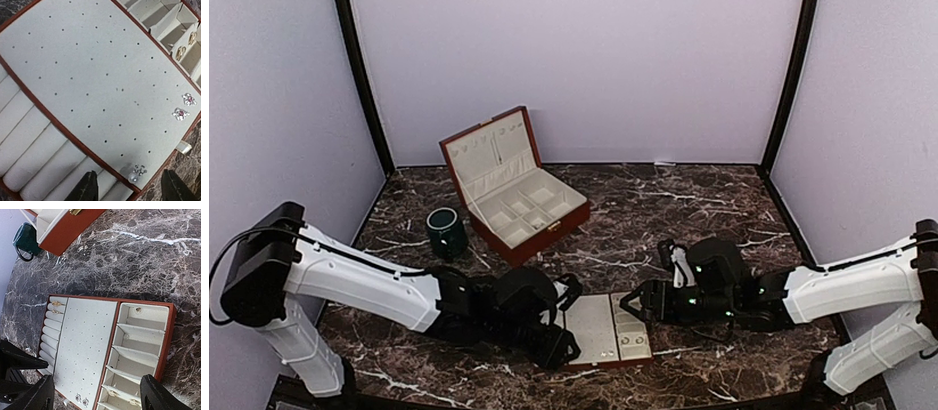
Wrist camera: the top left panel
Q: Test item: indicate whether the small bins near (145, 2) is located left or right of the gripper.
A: Right, that's it.
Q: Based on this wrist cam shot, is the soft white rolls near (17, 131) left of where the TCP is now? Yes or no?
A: Yes.
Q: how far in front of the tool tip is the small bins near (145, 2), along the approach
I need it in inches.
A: I'd say 3.9 inches.
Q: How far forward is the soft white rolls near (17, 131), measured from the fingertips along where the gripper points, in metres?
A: 0.011 metres from the fingertips.
